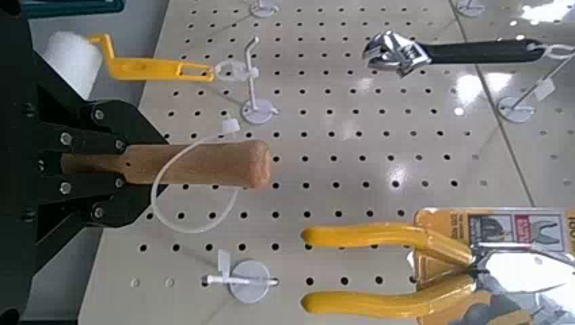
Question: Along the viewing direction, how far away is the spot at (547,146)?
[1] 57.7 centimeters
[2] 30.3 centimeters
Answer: 2

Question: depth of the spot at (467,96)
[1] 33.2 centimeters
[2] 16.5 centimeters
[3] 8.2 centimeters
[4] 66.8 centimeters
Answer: 1

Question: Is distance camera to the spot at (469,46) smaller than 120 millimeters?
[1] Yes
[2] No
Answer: 2

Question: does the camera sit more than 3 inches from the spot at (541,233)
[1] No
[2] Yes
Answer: 2

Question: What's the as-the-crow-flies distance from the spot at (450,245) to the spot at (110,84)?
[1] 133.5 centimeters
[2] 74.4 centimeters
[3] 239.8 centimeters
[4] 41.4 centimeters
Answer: 4

